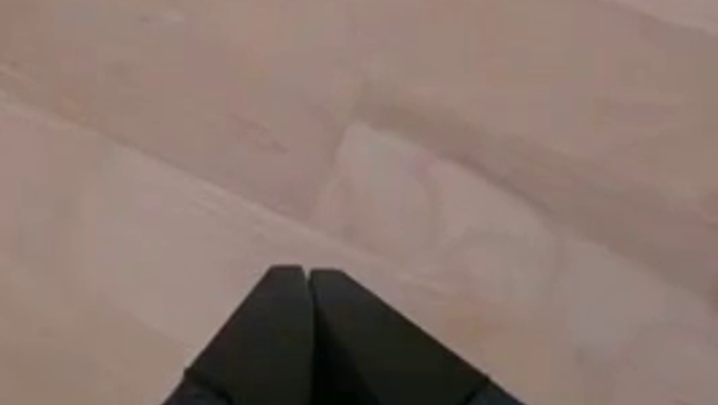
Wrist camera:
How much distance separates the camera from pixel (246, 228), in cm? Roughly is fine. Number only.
26

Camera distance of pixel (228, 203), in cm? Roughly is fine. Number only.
26

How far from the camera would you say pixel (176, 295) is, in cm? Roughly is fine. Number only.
26

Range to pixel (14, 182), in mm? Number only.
270

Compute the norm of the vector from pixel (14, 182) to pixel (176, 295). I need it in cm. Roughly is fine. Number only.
7

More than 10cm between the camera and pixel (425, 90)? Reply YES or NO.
YES.

